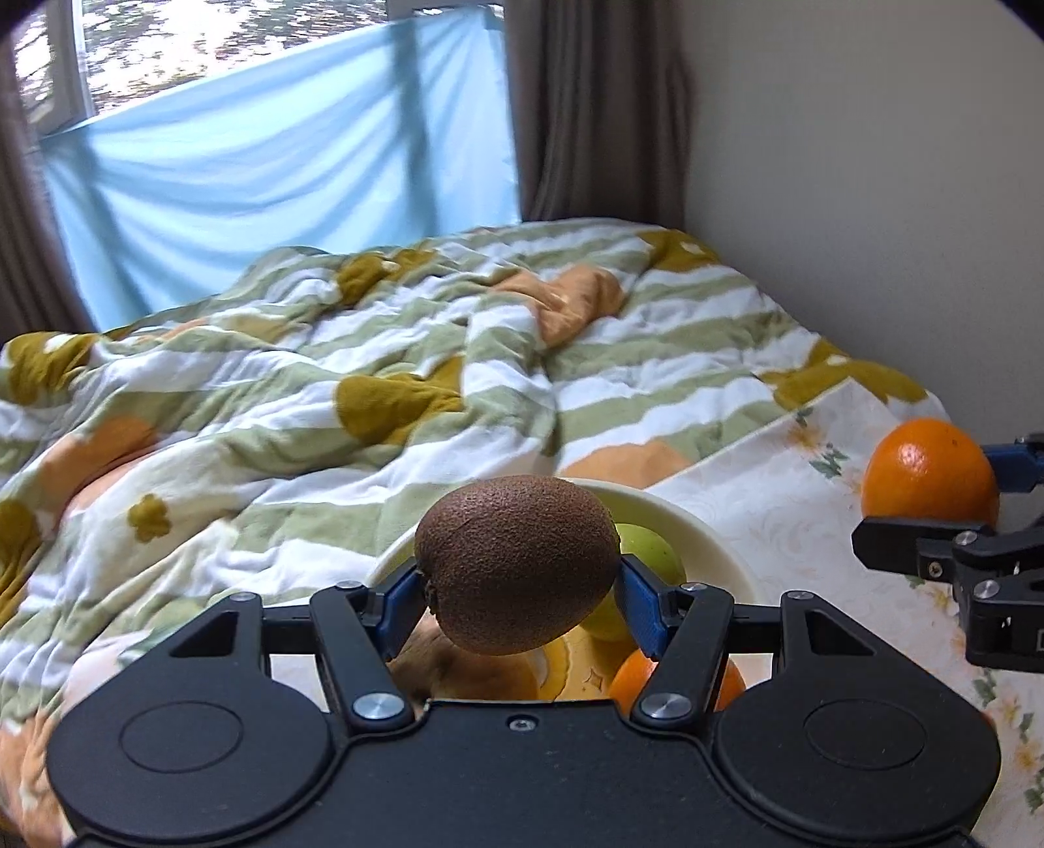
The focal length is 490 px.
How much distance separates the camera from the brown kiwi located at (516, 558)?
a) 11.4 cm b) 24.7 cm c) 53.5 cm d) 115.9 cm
a)
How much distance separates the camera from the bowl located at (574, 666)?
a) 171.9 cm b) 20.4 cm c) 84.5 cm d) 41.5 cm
b)
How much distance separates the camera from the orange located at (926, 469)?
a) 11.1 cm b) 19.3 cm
a)
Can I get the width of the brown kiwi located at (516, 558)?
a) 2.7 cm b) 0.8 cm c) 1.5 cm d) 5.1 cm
d)
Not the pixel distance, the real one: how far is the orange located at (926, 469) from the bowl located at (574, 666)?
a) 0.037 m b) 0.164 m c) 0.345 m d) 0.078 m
b)
